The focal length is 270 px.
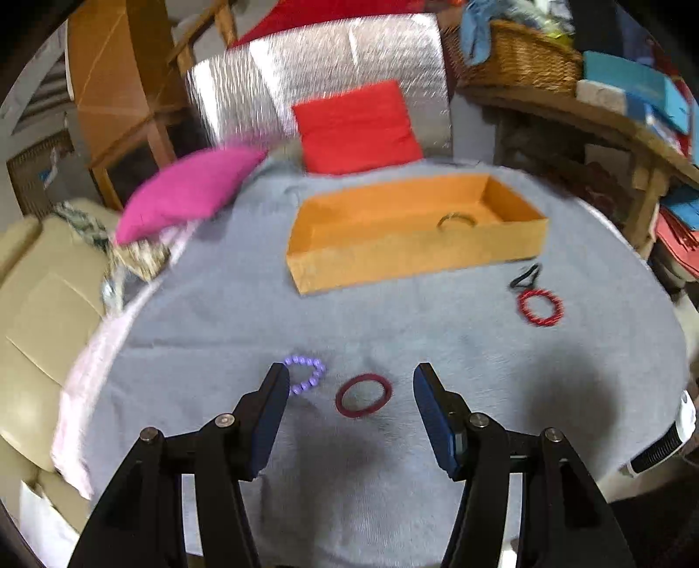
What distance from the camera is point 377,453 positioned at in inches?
7.89

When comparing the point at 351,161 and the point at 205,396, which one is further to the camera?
the point at 351,161

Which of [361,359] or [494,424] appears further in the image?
[361,359]

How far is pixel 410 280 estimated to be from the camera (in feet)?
1.113

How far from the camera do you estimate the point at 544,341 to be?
230mm

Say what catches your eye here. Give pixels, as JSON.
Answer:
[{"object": "orange box", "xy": [415, 227]}]

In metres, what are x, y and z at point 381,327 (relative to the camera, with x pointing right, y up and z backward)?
(0.036, -0.031, -0.297)

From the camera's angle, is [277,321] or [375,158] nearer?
[277,321]

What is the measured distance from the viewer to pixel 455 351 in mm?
252

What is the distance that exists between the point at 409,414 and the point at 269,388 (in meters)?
0.164

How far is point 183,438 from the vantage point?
6.8 cm

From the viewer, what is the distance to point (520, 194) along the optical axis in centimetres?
46.3

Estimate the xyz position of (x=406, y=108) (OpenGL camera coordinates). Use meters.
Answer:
(0.226, 0.747, -0.837)

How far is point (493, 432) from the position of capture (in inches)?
2.63

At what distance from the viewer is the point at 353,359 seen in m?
0.274

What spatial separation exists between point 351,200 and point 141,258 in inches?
22.74

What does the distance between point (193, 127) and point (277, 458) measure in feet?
3.891

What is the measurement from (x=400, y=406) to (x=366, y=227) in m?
0.325
